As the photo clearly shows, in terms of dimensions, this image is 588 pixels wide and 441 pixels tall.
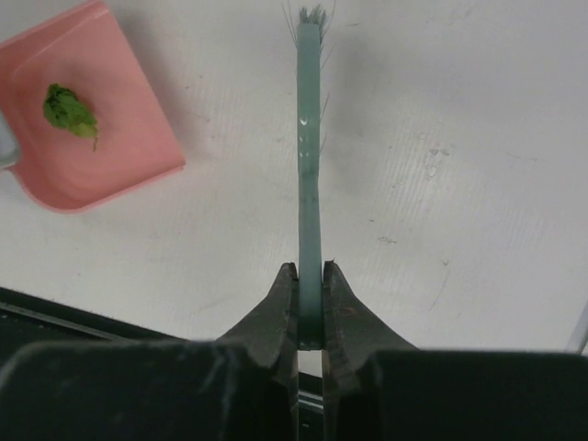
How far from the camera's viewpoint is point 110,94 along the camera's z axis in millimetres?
355

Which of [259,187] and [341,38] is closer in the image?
[341,38]

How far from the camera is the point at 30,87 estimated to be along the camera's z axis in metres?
0.359

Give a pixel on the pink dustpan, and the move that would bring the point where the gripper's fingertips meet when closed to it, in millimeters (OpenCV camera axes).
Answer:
(124, 138), offset (-159, -93, 215)

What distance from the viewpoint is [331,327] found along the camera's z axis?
87 mm

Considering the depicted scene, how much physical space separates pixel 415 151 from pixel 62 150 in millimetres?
322

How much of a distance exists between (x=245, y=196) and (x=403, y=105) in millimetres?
171

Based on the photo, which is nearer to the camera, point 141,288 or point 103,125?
point 103,125

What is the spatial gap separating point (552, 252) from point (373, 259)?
0.168 meters

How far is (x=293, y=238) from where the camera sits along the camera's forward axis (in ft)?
1.297

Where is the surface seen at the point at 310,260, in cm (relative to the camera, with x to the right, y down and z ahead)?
(0.5, 1.2, 11.8)

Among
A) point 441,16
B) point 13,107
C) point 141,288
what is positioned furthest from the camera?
point 141,288

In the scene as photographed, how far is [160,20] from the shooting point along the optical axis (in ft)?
1.204

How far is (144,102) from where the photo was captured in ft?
1.166

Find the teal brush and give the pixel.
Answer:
(310, 165)

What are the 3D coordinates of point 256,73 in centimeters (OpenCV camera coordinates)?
(-3.3, -13.3, 36.4)

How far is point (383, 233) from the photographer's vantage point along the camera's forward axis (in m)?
0.380

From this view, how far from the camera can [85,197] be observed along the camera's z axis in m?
0.379

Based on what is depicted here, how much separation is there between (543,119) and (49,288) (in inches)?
20.89
